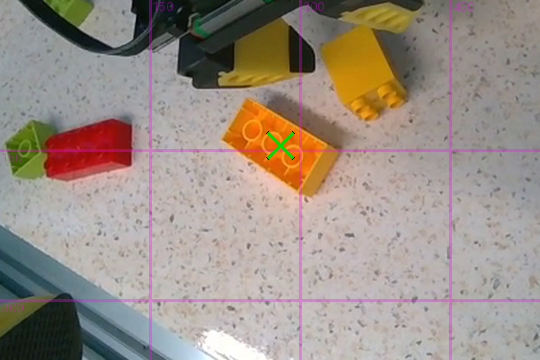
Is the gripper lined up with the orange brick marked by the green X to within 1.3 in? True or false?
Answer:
False.
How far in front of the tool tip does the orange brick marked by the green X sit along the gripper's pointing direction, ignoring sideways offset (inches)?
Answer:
7.8
